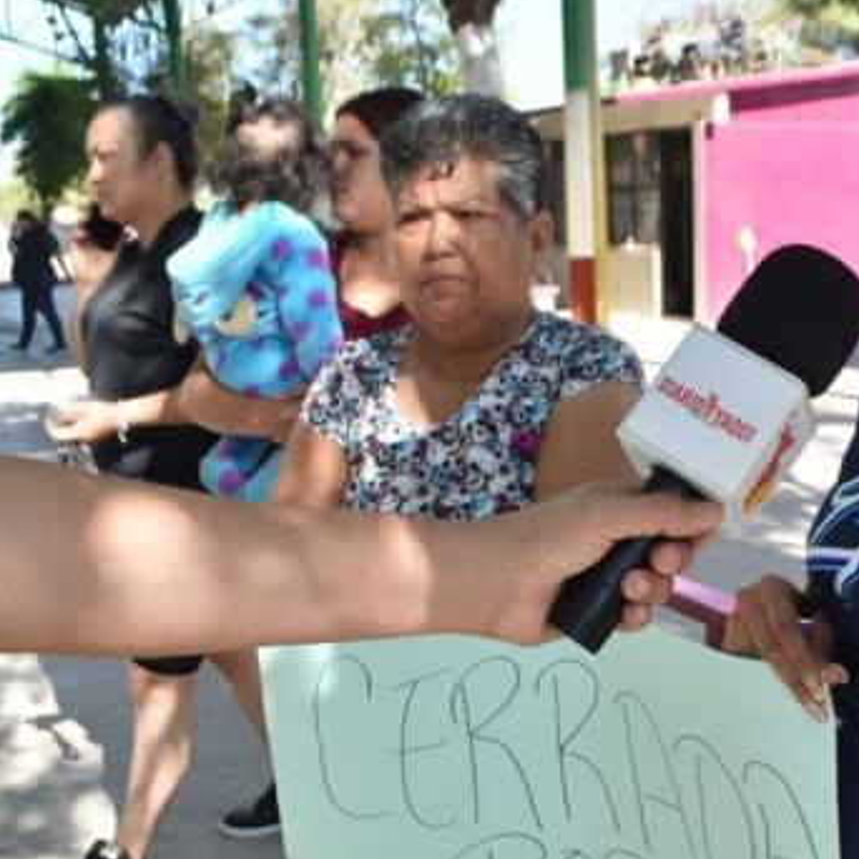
(1) Between the floral blouse and the spot at (234, 551), which is further from where the shot was taken?
[A] the floral blouse
[B] the spot at (234, 551)
Solution: [A] the floral blouse
(2) Give me the depth of the spot at (674, 789).
[A] 9.97 metres
[B] 2.07 metres
[C] 21.89 metres
[D] 4.54 metres
Solution: [B] 2.07 metres
(3) What's the camera depth reading for the spot at (586, 832)?
[A] 1.16 metres
[B] 4.03 metres
[C] 2.16 metres
Solution: [C] 2.16 metres
